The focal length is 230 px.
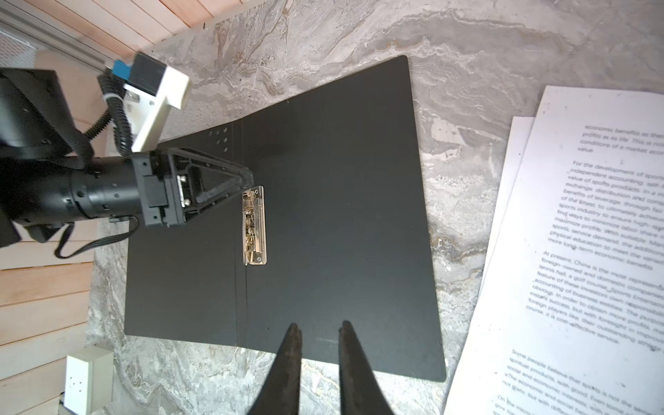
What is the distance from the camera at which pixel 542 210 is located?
194 mm

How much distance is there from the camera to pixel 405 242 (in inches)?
9.37

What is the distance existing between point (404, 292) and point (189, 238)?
33.1 cm

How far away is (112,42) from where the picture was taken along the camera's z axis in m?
0.51

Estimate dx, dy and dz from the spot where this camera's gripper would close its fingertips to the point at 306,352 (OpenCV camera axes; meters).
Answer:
(-0.011, 0.114, 0.180)

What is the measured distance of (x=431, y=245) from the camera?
8.99 inches

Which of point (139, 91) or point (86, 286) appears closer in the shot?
point (139, 91)

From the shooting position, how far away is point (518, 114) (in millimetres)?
207

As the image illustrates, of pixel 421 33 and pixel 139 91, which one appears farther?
pixel 421 33

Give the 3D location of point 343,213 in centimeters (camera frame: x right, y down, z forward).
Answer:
(3.0, 1.1, 26.9)

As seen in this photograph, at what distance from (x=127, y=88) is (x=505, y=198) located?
35.2 centimetres

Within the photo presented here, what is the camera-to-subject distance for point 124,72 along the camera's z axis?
21.6 centimetres

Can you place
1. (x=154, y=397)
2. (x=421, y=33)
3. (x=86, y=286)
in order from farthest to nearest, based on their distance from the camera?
(x=86, y=286), (x=154, y=397), (x=421, y=33)

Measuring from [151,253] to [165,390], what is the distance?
212mm

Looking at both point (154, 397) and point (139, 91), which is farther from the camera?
point (154, 397)

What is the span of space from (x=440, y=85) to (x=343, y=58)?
119 mm

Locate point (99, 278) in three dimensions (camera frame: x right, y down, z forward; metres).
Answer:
(-0.466, 0.151, 0.497)

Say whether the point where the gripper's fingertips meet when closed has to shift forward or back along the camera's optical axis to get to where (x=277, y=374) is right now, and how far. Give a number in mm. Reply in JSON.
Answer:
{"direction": "back", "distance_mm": 27}

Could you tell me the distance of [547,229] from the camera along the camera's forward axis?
19.2 centimetres

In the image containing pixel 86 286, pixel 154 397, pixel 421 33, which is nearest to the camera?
pixel 421 33

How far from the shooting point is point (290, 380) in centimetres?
6.6

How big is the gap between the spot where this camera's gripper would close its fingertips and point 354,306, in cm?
17.5

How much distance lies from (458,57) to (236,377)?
1.465 ft

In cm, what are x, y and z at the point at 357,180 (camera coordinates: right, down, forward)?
(4.6, -2.4, 26.5)

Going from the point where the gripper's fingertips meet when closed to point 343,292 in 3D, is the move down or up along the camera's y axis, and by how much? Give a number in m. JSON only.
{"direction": "down", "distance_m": 0.044}

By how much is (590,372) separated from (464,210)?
0.454 ft

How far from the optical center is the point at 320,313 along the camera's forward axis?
271 mm
